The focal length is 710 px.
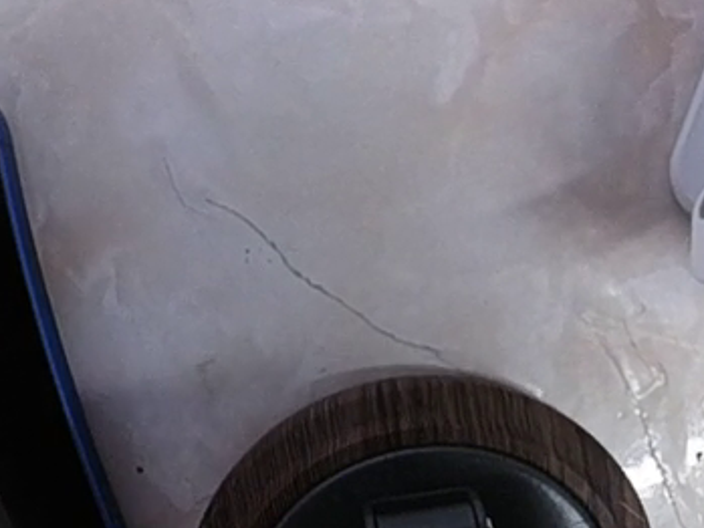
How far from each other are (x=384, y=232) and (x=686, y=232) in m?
0.063

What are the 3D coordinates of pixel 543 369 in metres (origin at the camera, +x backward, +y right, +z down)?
(-0.134, 0.037, 0.021)

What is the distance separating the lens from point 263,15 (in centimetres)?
13.7

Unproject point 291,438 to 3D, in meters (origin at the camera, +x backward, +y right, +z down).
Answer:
(-0.124, -0.011, 0.031)

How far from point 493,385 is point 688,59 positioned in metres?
0.084

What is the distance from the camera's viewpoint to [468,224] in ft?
0.444

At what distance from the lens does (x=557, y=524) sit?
0.118 metres

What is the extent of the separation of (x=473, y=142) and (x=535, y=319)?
37 millimetres

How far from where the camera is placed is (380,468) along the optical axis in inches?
4.59

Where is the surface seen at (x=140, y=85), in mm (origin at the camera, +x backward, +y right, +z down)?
(-135, -42, -35)

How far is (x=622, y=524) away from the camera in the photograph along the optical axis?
124mm

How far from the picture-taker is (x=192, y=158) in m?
0.134

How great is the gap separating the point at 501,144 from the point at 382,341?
0.045 metres

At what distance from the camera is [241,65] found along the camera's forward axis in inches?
5.35

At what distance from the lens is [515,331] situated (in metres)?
0.134

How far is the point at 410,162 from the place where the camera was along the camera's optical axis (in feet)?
0.445

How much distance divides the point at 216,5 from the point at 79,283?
61 millimetres

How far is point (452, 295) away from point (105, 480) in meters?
0.076
